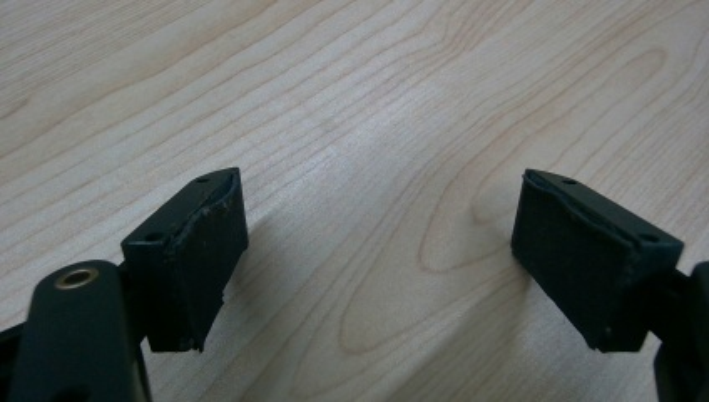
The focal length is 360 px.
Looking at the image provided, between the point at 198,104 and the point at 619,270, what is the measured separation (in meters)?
0.124

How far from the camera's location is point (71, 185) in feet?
0.363

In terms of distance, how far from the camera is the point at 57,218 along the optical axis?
106 mm

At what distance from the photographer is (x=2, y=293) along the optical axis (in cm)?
9.8

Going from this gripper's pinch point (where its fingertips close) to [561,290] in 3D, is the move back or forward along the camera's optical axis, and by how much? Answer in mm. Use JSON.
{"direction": "back", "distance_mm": 37}

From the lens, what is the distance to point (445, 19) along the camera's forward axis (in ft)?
0.459

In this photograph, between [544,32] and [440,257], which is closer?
[440,257]

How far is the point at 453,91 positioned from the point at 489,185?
37mm

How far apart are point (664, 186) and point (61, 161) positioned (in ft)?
0.617

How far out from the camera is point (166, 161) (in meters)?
0.114

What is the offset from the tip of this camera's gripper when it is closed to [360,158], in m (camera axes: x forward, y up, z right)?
(0.003, 0.015, -0.008)

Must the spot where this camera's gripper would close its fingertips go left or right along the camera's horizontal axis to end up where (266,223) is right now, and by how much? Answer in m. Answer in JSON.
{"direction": "left", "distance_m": 0.035}

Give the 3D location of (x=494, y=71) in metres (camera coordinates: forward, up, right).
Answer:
(0.129, 0.046, 0.050)

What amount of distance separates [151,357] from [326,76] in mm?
100

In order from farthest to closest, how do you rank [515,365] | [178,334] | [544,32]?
[544,32], [515,365], [178,334]

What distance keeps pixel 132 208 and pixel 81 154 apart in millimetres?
28

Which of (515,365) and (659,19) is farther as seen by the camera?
(659,19)

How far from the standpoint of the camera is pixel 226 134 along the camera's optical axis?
118mm

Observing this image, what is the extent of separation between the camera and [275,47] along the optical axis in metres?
0.133

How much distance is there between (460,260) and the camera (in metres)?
0.101

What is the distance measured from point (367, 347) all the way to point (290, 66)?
0.319ft

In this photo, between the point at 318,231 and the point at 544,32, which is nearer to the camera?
the point at 318,231

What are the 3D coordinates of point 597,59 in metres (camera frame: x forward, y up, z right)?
(0.131, 0.052, 0.089)

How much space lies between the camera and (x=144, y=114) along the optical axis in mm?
122

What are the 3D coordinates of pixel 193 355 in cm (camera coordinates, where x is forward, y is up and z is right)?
(9.1, -3.9, -4.1)

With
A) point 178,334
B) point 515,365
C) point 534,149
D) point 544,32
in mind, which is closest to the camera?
point 178,334

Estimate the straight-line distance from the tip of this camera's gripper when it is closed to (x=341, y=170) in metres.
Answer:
0.018
